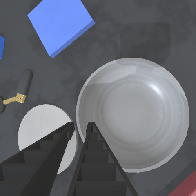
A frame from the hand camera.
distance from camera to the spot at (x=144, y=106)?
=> Close to 166 mm.
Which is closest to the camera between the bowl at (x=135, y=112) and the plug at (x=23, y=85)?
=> The bowl.
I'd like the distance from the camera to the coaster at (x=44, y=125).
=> Close to 214 mm.
